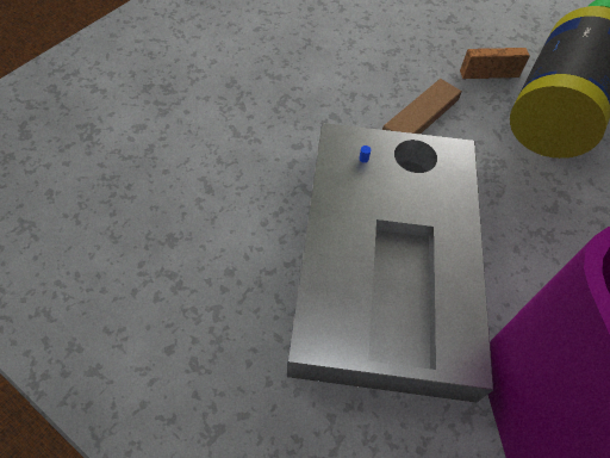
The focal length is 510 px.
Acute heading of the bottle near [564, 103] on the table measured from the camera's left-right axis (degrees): 60
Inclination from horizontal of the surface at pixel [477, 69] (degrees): 90
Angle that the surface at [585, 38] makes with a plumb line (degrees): 75
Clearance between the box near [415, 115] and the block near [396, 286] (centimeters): 0.8
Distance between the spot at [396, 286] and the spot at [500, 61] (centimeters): 24.4
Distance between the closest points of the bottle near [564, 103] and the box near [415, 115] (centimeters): 4.6
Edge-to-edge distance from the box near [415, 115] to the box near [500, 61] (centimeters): 2.5
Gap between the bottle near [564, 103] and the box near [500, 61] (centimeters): 0.7
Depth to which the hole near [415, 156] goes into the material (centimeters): 2.5
